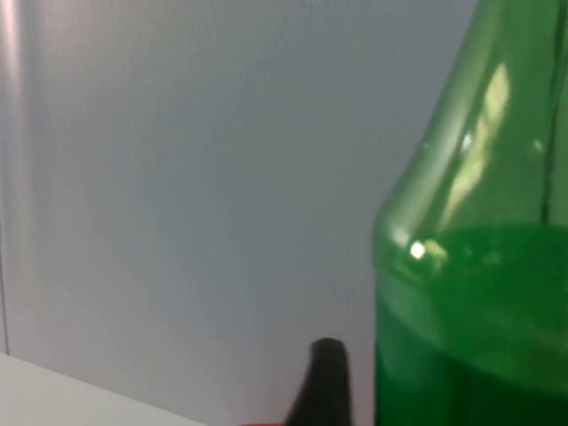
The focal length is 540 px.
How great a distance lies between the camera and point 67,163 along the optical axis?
14.38 inches

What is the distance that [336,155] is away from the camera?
263 mm

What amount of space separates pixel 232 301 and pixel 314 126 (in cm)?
11.2

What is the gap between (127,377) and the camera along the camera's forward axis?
36.6cm

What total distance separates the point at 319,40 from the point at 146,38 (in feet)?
0.367

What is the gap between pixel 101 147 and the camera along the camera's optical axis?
0.346 meters

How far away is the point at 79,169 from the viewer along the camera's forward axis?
0.361 meters

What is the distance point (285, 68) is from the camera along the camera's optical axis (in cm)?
26.9

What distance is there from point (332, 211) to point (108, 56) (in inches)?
6.80

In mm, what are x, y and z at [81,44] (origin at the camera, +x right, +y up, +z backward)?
(-126, 115, -341)

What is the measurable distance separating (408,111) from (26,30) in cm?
27.2

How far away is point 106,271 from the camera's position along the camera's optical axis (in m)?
0.361

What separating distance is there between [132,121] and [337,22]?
0.466ft

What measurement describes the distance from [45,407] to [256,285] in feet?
0.646

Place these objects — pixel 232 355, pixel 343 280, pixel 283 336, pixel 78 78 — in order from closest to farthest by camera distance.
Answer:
pixel 343 280 < pixel 283 336 < pixel 232 355 < pixel 78 78

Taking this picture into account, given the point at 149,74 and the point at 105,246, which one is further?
the point at 105,246

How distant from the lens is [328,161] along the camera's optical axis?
265 millimetres

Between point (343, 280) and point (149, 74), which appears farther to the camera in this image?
point (149, 74)

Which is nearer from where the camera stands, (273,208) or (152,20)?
(273,208)

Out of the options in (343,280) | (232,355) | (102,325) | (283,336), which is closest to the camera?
(343,280)

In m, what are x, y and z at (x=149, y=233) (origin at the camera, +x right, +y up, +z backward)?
(-0.083, -0.003, -0.335)

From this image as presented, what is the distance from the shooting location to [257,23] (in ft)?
0.897

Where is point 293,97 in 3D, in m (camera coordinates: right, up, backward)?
(0.005, 0.066, -0.270)
